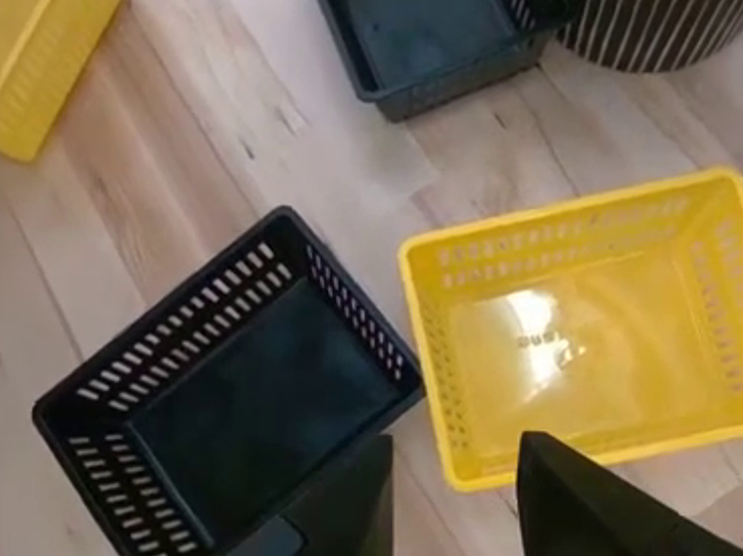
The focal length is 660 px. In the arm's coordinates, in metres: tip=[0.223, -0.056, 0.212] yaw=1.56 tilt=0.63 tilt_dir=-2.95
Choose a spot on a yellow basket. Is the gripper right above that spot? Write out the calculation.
Yellow basket: at (601, 317)
Spot straight below the gripper: (485, 502)
Gap right in the picture ≈ 0.062 m
Gap up in the picture ≈ 0.092 m
Picture right, in the arm's axes = (cos(yaw), sin(yaw)) = (cos(1.56), sin(1.56)) = (0.011, 1.000)
Picture up, in the arm's axes = (-sin(yaw), cos(yaw)) = (-1.000, 0.011)
Move = gap right * picture right + gap up * picture up = 0.062 * (0.011, 1.000) + 0.092 * (-1.000, 0.011) = (-0.091, 0.063) m
Goal = tip + move = (0.223, -0.056) + (-0.091, 0.063) = (0.132, 0.007) m
Distance to move = sqrt((-0.091)^2 + 0.063^2) = 0.111 m
Lined up (within 0.02 m)? 0.111 >= 0.02, so no
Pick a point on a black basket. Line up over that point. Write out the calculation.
Black basket: at (435, 41)
Spot straight below the gripper: (485, 502)
Gap right in the picture ≈ -0.019 m
Gap up in the picture ≈ 0.256 m
Picture right, in the arm's axes = (cos(yaw), sin(yaw)) = (cos(1.56), sin(1.56)) = (0.011, 1.000)
Picture up, in the arm's axes = (-sin(yaw), cos(yaw)) = (-1.000, 0.011)
Move = gap right * picture right + gap up * picture up = -0.019 * (0.011, 1.000) + 0.256 * (-1.000, 0.011) = (-0.256, -0.016) m
Goal = tip + move = (0.223, -0.056) + (-0.256, -0.016) = (-0.033, -0.072) m
Distance to move = sqrt((-0.256)^2 + (-0.016)^2) = 0.256 m
Lined up already (within 0.02 m)? 0.256 >= 0.02, so no
